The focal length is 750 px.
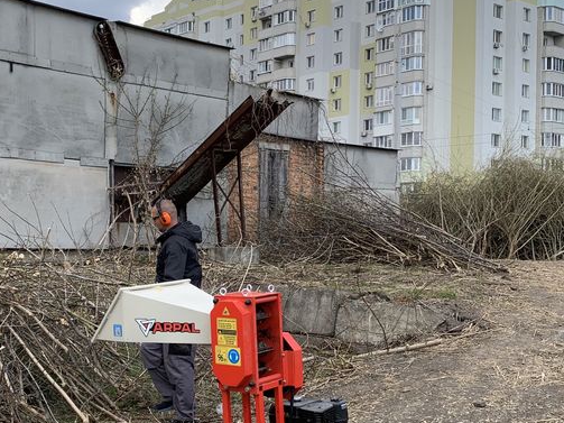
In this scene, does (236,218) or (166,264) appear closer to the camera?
(166,264)

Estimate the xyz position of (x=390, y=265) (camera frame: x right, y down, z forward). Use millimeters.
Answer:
(1568, 794, 11152)

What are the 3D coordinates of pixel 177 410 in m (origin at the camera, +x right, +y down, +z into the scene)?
(-0.79, 1.50, 5.56)

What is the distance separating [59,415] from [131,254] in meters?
2.89

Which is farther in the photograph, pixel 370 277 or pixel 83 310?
pixel 370 277

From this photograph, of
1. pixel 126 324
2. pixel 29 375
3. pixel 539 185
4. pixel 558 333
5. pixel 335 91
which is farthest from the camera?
pixel 335 91

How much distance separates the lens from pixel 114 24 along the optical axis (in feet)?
42.6

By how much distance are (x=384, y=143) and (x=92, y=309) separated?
159ft

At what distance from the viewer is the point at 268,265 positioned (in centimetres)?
1144

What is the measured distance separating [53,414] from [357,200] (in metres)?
7.28

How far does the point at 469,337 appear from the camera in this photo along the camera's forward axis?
779 cm

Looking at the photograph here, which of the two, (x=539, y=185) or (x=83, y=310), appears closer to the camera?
(x=83, y=310)

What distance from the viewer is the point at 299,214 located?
1246 cm

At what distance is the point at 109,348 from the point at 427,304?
367cm

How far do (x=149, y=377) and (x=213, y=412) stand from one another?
0.85 m

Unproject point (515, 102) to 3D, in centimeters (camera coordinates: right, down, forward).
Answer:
(1494, -697, 5067)

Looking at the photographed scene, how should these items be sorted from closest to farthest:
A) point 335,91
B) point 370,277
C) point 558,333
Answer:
point 558,333 → point 370,277 → point 335,91

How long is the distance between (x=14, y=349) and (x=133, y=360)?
1.67m

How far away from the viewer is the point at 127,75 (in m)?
13.2

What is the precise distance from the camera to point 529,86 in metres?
51.5

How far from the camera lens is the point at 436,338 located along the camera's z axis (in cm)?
782

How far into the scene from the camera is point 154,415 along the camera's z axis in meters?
5.86

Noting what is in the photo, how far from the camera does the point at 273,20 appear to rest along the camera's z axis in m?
59.5
